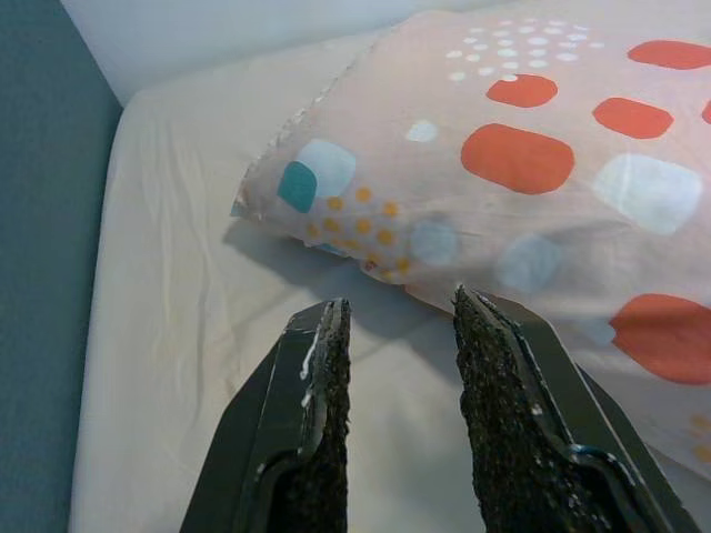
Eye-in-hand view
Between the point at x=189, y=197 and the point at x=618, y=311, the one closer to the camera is the point at x=618, y=311.
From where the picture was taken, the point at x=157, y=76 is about 0.82m away.
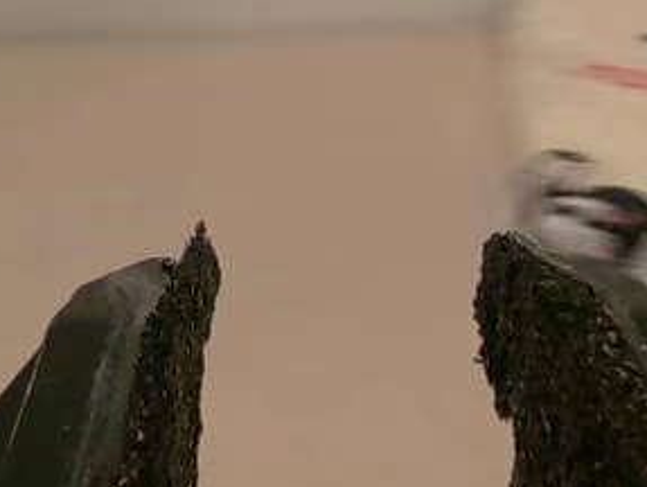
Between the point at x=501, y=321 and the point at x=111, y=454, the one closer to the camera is the point at x=111, y=454.
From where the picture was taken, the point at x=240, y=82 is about 0.94m away.
